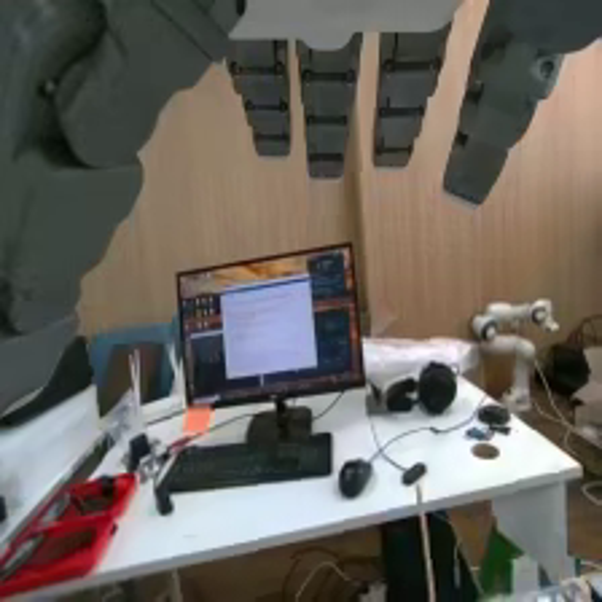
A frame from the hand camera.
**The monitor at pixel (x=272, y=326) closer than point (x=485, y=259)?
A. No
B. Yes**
B

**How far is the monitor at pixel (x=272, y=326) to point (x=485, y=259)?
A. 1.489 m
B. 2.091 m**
B

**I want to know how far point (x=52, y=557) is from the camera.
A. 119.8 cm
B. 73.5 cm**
B

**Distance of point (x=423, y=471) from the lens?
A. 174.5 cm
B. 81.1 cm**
B

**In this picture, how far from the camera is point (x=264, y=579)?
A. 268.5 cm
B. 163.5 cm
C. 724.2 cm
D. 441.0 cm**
B

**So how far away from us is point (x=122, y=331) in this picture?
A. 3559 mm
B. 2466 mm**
B

